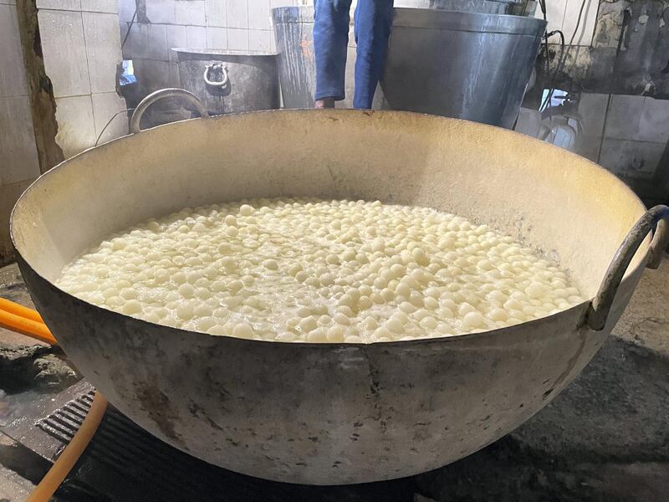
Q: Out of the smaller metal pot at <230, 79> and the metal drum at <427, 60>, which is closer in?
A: the metal drum
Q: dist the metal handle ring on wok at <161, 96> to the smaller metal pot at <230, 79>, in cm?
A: 129.6 centimeters
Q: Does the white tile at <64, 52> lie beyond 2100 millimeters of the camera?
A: yes
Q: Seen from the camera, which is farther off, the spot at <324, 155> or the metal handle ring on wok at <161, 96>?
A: the spot at <324, 155>
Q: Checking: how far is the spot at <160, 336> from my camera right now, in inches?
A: 47.8 inches
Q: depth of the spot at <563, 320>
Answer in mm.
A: 1249 millimeters
